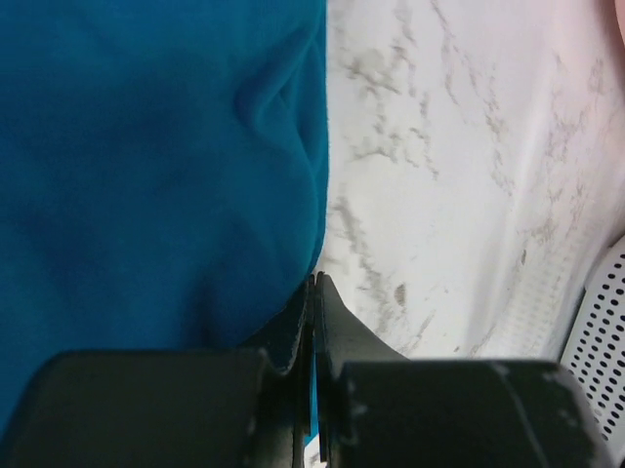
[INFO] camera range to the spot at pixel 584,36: 0.207 metres
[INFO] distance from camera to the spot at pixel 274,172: 0.117 metres
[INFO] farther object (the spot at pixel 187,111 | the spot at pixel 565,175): the spot at pixel 565,175
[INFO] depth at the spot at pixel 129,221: 0.099 metres
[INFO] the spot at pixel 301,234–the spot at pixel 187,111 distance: 0.054 metres
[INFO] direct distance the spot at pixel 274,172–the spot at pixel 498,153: 0.138 metres
